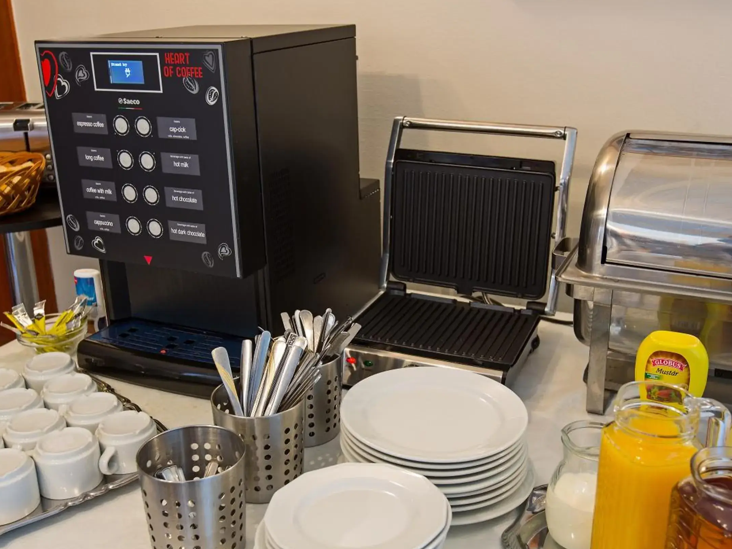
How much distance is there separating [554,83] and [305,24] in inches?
17.7

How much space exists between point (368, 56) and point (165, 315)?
602 mm

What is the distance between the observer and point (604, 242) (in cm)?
96

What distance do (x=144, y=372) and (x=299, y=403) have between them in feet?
1.11

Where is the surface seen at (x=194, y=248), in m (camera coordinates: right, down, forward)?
(-0.22, -0.03, 1.02)

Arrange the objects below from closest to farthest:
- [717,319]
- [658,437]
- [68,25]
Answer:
[658,437] < [717,319] < [68,25]

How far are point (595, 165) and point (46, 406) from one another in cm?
78

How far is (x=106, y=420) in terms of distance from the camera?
94 cm

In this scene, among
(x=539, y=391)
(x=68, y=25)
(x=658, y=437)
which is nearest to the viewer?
(x=658, y=437)

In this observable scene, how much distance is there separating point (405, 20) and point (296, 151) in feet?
1.40

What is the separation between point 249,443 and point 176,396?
0.30 m

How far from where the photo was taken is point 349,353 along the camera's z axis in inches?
42.7

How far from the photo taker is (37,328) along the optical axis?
120cm

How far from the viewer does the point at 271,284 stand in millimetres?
1078

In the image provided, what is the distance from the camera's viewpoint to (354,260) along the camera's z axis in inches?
51.8

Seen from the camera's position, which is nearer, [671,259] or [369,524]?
[369,524]

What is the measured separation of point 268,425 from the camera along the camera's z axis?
830 millimetres

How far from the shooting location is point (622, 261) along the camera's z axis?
0.95m

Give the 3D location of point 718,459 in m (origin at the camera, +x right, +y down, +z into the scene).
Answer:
(0.26, 0.14, 0.58)

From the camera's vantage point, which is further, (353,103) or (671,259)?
(353,103)

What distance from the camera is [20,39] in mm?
1747

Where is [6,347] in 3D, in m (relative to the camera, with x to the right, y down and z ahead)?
(-0.58, 0.12, 1.26)

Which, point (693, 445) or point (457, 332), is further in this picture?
point (457, 332)
